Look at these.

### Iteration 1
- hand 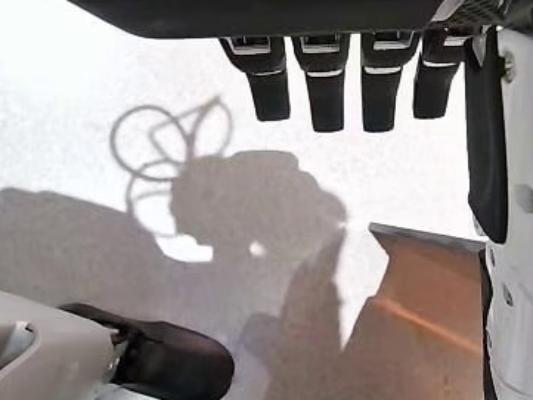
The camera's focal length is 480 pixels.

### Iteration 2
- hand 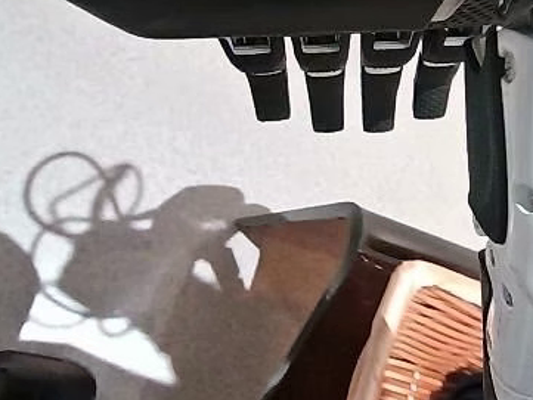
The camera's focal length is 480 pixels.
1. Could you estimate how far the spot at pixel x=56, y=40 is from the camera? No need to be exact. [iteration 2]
approx. 21 inches
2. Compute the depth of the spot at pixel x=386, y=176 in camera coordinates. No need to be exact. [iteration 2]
approx. 24 inches
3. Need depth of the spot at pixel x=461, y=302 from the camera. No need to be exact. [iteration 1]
approx. 20 inches
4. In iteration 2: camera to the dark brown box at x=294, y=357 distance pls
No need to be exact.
approx. 10 inches
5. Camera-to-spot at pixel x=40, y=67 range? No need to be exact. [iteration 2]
approx. 21 inches
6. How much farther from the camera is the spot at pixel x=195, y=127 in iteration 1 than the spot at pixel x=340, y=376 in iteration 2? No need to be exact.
10 inches
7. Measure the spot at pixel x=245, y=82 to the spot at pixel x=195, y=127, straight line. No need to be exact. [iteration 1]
approx. 3 inches
